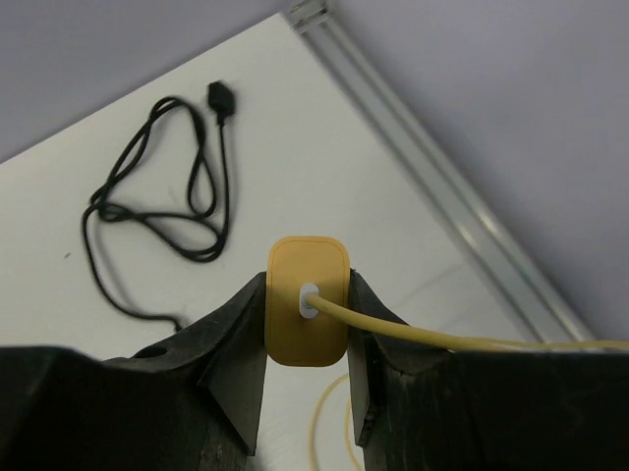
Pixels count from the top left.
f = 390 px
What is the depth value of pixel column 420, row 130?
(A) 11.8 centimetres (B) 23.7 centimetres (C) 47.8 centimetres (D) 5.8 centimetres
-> C
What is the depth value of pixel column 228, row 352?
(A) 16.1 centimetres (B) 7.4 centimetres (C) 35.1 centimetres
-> B
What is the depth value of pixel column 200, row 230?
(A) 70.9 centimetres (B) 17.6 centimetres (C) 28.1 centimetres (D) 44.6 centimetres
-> D
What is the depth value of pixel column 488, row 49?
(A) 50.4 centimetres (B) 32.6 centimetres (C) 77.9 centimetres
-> B
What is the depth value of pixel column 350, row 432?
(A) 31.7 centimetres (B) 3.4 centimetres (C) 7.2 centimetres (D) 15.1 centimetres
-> C
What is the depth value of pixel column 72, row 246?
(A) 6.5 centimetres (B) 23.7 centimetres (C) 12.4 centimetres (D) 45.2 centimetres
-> D
